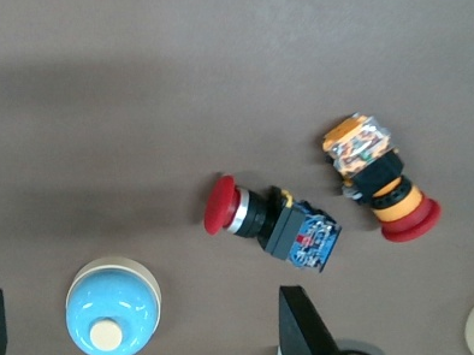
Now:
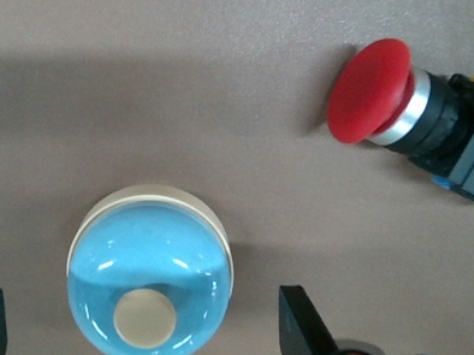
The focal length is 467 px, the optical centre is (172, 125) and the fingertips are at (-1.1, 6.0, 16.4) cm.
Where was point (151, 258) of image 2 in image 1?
[110, 302]
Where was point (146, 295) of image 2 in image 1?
[106, 322]
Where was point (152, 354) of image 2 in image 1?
[110, 353]
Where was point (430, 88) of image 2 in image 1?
[248, 201]
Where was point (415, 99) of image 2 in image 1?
[240, 209]
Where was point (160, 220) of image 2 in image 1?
[115, 280]
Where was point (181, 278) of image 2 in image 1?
[125, 313]
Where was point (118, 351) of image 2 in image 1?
[92, 352]
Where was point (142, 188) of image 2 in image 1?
[105, 259]
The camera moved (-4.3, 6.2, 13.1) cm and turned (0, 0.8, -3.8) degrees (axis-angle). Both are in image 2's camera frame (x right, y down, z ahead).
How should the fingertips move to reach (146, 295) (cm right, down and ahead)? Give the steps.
Match in image 1: (106, 322)
Lens distortion: small
Without the rotation = (106, 322) rotated by (0, -0.8, 3.8) degrees = (86, 317)
Shift in x = 86 - 146 = -60 px
Pixels from centre = 86 - 172 = -86 px
Depth = (focal length * move right - pixels from centre * move ahead) / shift = (467 * (-4.3) - (-86) * 13.1) / (-60) = (-2008.1 - (-1126.6)) / (-60) = -881.5 / (-60) = 14.7 cm
Right of the camera = (x - centre x) * depth / focal length = (146 - 172) * 14.7 / 467 = -0.8 cm
Down from the camera = (y - centre y) * depth / focal length = (295 - 125) * 14.7 / 467 = 5.4 cm
From the fingertips = (right, down, depth) - fingertips = (-0.8, 5.4, 14.7) - (-1.1, 6.0, 16.4) = (0.3, -0.6, -1.7) cm
Between the fingers? yes
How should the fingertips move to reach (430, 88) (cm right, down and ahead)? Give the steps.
Match in image 1: (248, 201)
Lens distortion: small
Without the rotation = (248, 201) rotated by (0, -0.8, 3.8) degrees = (236, 205)
Shift in x = 236 - 430 = -194 px
Pixels from centre = 236 - 172 = 64 px
Depth = (focal length * move right - pixels from centre * move ahead) / shift = (467 * (-4.3) - 64 * 13.1) / (-194) = (-2008.1 - 838.4) / (-194) = -2846.5 / (-194) = 14.7 cm
Right of the camera = (x - centre x) * depth / focal length = (430 - 172) * 14.7 / 467 = 8.1 cm
Down from the camera = (y - centre y) * depth / focal length = (88 - 125) * 14.7 / 467 = -1.2 cm
From the fingertips = (right, down, depth) - fingertips = (8.1, -1.2, 14.7) - (-1.1, 6.0, 16.4) = (9.2, -7.2, -1.7) cm
Between the fingers? no
